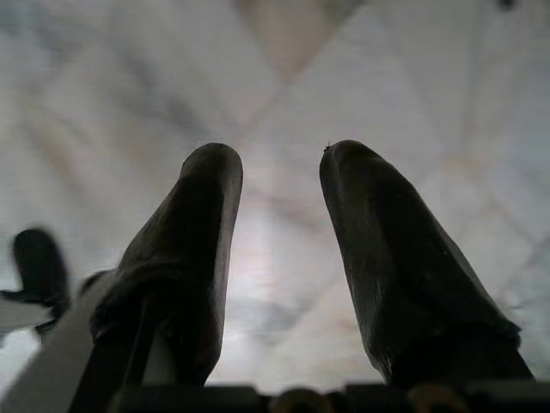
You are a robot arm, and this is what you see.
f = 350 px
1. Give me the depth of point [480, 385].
Around 2.4 in.
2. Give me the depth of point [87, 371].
Around 2.7 in.
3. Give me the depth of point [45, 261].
Around 22.1 in.
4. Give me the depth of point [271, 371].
Around 24.7 in.
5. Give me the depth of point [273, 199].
Around 24.1 in.
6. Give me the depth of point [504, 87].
Around 31.9 in.
